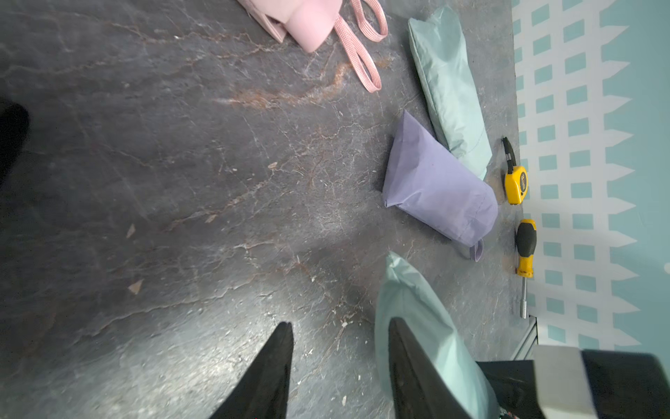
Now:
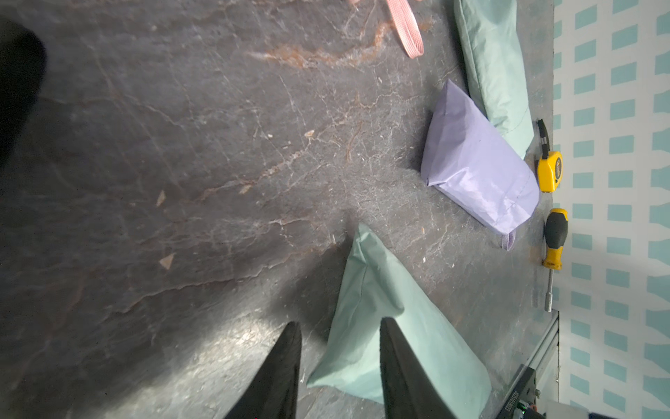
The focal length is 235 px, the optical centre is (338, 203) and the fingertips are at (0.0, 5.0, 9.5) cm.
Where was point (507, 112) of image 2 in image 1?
[463, 136]
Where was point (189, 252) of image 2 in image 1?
[157, 278]
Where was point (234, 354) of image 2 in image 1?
[199, 370]
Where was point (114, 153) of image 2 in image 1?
[88, 194]
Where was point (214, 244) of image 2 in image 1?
[180, 269]
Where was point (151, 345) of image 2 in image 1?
[119, 364]
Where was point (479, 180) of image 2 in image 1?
[436, 199]
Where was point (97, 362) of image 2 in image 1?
[67, 382]
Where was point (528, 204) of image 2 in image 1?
[487, 218]
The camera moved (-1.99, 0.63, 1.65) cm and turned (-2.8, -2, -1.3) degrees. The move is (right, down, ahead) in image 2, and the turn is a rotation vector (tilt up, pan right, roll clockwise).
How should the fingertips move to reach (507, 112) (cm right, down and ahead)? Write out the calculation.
In image 1: (463, 136)
Lens distortion: small
Corrected for the turn = (463, 136) rotated by (2.8, 2, 1.3) degrees = (477, 125)
Parallax in x = 477 - 507 = -30 px
Pixels from centre = 477 - 338 = 139 px
Depth = (focal length * move right - pixels from centre * move ahead) / parallax = (235 * (-1.99) - 139 * 1.65) / (-30) = (-467.65 - 229.35) / (-30) = -697 / (-30) = 23.2 cm
Right of the camera ~ 16.7 cm
Down from the camera ~ -8.5 cm
From the fingertips = (right, down, depth) - fingertips = (16.7, -8.5, 23.2) - (0.0, 5.0, 9.5) = (16.7, -13.5, 13.7) cm
Would closing now pinch that exact spot? no
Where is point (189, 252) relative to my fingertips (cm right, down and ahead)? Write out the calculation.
In image 1: (157, 278)
Lens distortion: small
Corrected for the turn = (157, 278) rotated by (2.8, 2, 1.3) degrees = (171, 260)
Parallax in x = 171 - 189 = -18 px
Pixels from centre = 171 - 338 = -167 px
Depth = (focal length * move right - pixels from centre * move ahead) / parallax = (235 * (-1.99) - (-167) * 1.65) / (-18) = (-467.65 - (-275.55)) / (-18) = -192.1 / (-18) = 10.7 cm
Right of the camera = (x - centre x) * depth / focal length = (189 - 338) * 10.7 / 235 = -6.8 cm
Down from the camera = (y - centre y) * depth / focal length = (252 - 203) * 10.7 / 235 = 2.2 cm
From the fingertips = (right, down, depth) - fingertips = (-6.8, 2.2, 10.7) - (0.0, 5.0, 9.5) = (-6.8, -2.8, 1.2) cm
Would closing now pinch that exact spot? no
